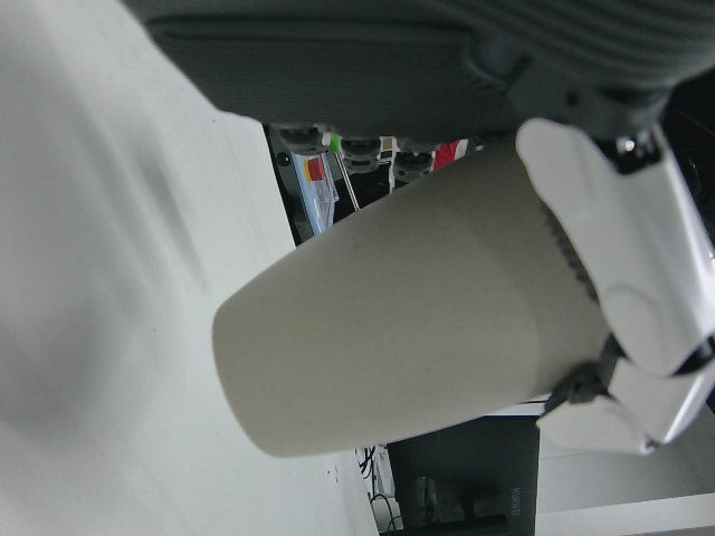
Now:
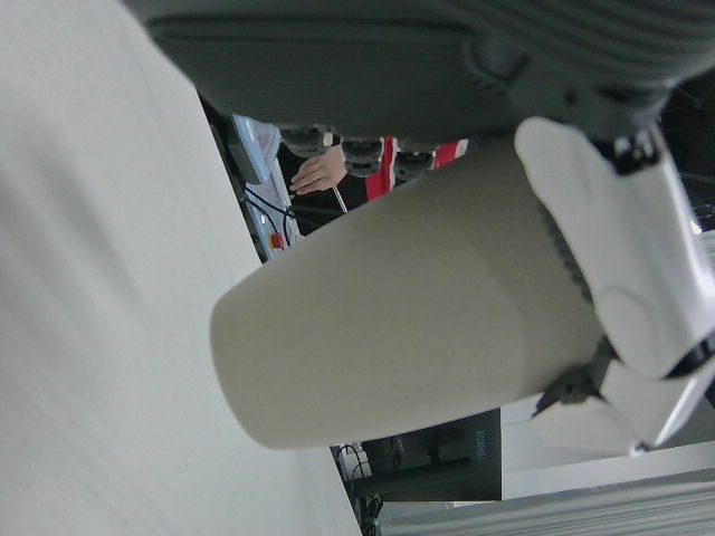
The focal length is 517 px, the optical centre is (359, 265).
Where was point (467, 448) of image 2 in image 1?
[502, 504]
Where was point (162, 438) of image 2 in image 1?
out of view
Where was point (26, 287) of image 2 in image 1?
[176, 440]
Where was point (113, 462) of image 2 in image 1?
out of view
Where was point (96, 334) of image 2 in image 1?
[220, 465]
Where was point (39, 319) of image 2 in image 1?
[185, 469]
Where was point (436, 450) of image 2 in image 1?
[470, 505]
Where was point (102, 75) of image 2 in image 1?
[216, 199]
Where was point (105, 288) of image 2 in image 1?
[224, 415]
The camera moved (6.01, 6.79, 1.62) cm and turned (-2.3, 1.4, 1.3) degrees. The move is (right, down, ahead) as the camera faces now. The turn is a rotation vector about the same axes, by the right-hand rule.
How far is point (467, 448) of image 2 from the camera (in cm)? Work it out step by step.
In image 1: (502, 504)
Lens distortion: small
With the camera's turn undone = (502, 504) rotated by (2.3, -1.4, -1.3) degrees = (491, 475)
Disparity in y = 475 − 448 = 27 px
Pixels from centre = 475 − 265 = 210 px
Depth = (focal length × move down − pixels from centre × move ahead) / disparity = (517 × 6.79 − 210 × 1.62) / 27 = (3510.43 − 340.2) / 27 = 3170.23 / 27 = 117.4 cm
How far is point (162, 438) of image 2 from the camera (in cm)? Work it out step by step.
In image 1: out of view, so can't triangulate
Estimated depth ≈ 33.7 cm
